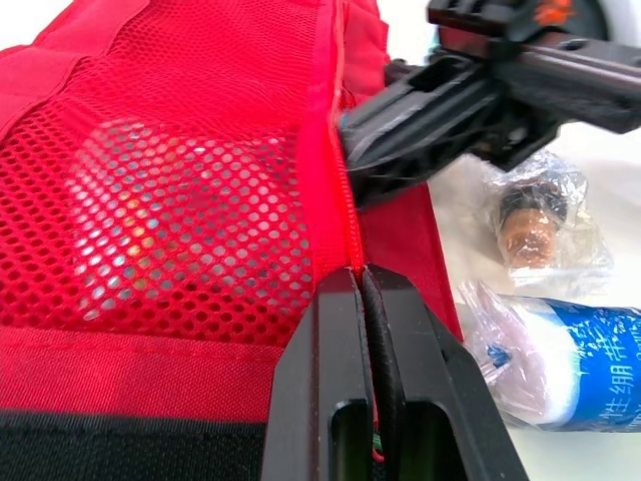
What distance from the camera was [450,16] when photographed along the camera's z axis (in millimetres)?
118

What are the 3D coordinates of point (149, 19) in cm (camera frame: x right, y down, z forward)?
(-7.9, -10.1, 17.7)

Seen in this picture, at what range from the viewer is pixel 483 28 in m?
0.109

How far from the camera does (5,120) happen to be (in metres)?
0.130

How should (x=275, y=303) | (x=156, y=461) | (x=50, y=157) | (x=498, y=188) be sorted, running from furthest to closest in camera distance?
(x=498, y=188)
(x=50, y=157)
(x=275, y=303)
(x=156, y=461)

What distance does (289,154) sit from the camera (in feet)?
0.445

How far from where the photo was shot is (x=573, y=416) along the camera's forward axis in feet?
0.359

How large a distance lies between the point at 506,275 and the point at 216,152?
0.392 ft

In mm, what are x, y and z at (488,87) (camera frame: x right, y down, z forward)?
(48, -44, 114)

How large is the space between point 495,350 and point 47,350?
12.6cm

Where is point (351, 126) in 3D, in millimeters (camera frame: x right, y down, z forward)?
(9, -37, 127)

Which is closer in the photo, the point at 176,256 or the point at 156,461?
the point at 156,461

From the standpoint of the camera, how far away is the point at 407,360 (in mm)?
61

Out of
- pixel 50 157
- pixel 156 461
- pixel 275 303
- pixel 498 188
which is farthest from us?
pixel 498 188

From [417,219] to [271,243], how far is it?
0.230ft

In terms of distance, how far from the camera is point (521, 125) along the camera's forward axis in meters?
0.123

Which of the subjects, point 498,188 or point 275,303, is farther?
point 498,188

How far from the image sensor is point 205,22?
0.181 metres

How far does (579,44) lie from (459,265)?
0.081m

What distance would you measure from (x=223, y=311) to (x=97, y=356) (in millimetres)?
31

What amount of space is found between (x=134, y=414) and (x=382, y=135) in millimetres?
94

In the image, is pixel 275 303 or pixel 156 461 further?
pixel 275 303

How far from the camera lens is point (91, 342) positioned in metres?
0.094
